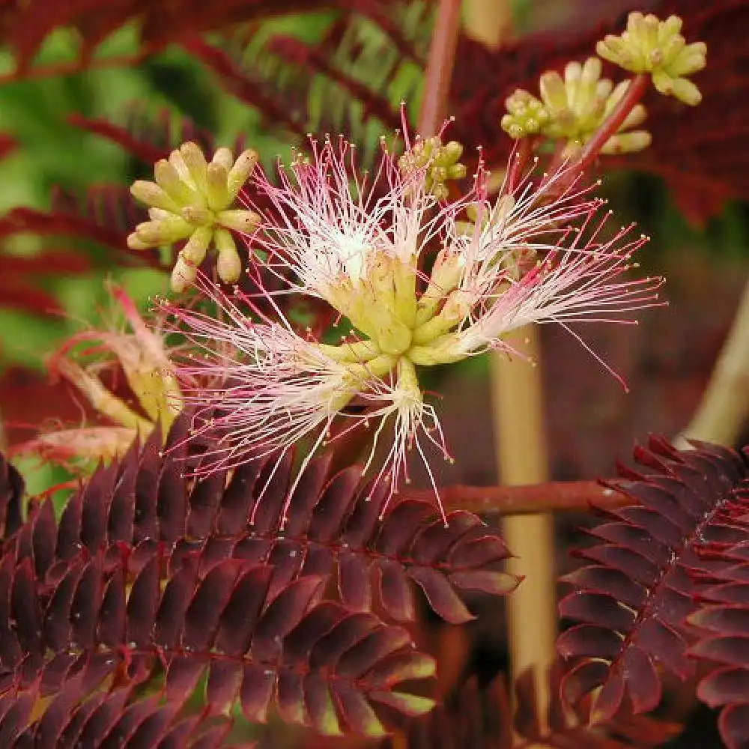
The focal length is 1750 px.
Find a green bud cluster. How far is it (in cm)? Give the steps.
Position in the image: (196, 210)
Opposite edges: (181, 290), (199, 148)
Size in the image = sqrt((199 - 181)^2 + (290 - 148)^2) = 143 px
True size ≈ 1.7 cm
Distance from the camera = focal length * true size / size in the image = 1750 * 1.7 / 143 = 20.8 cm
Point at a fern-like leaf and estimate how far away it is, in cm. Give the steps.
Position in the image: (307, 535)
Opposite edges: (79, 493), (517, 580)
Size in the image = sqrt((517 - 79)^2 + (580 - 493)^2) = 447 px
True size ≈ 5.1 cm
Distance from the camera = focal length * true size / size in the image = 1750 * 5.1 / 447 = 20.0 cm
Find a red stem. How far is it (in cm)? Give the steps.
Position in the image: (527, 496)
Opposite edges: (406, 494), (631, 499)
Size in the image = sqrt((631 - 406)^2 + (499 - 494)^2) = 225 px
True size ≈ 2.7 cm
Distance from the camera = focal length * true size / size in the image = 1750 * 2.7 / 225 = 21.0 cm
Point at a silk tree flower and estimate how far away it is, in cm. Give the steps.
Position in the image: (395, 299)
Opposite edges: (185, 389), (631, 228)
Size in the image = sqrt((631 - 185)^2 + (389 - 228)^2) = 474 px
True size ≈ 5.6 cm
Distance from the camera = focal length * true size / size in the image = 1750 * 5.6 / 474 = 20.7 cm
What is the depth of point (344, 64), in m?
0.291
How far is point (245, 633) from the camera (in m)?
0.193
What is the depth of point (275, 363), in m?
0.208
